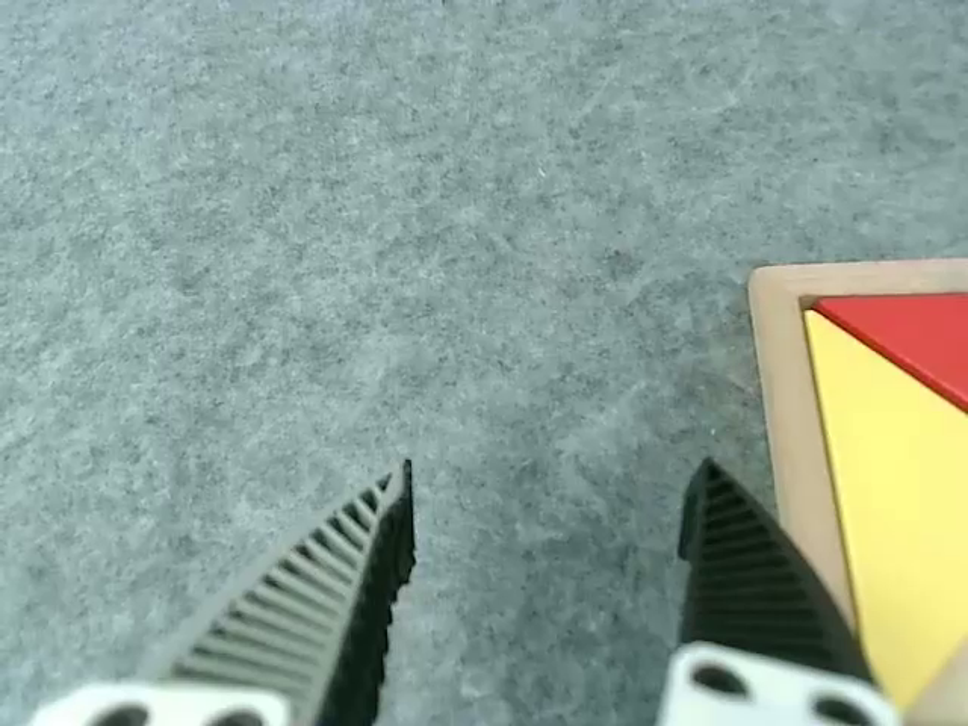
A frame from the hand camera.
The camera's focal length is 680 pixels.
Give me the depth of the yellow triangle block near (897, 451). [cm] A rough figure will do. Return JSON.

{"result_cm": 16}

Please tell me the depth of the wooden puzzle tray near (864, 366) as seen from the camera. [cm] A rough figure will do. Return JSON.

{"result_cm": 17}

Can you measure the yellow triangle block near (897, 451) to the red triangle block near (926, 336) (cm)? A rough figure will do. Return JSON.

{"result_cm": 3}

